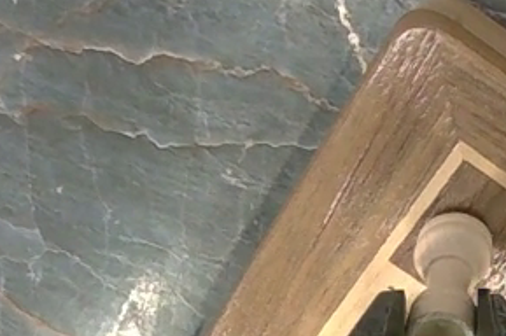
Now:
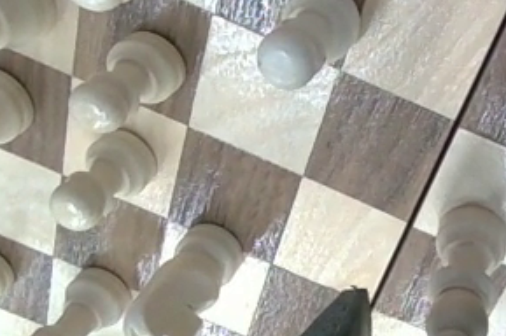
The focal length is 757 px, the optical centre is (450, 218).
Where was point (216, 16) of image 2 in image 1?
out of view
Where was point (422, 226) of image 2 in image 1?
out of view
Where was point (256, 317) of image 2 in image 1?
out of view
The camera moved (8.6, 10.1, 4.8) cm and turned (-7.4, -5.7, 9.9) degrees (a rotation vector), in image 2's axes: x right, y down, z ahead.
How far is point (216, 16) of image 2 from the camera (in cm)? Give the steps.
Match in image 1: out of view, so can't triangulate
Depth ≈ 16.4 cm
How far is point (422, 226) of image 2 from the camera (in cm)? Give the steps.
Match in image 1: out of view, so can't triangulate
Depth ≈ 18.7 cm
